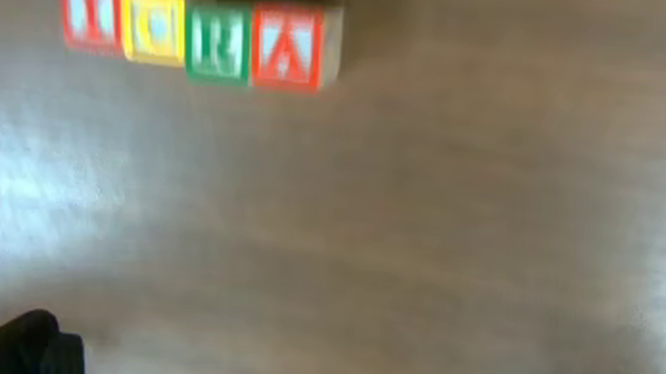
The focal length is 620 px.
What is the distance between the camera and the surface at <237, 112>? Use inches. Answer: ~11.9 inches
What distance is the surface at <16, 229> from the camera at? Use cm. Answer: ~36.9 centimetres
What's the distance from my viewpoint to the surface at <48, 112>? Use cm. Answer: ~33.5 centimetres
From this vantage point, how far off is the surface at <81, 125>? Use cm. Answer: ~33.2 centimetres
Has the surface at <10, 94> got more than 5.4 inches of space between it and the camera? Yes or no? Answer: yes
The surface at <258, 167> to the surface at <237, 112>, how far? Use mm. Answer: ~29 millimetres
